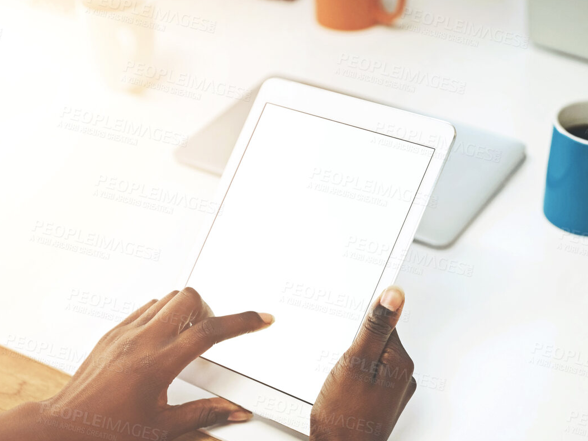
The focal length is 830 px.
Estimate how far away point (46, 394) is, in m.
0.517
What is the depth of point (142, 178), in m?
0.654
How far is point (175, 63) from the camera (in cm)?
76.1
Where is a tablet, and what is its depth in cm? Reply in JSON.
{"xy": [307, 237], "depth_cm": 53.7}
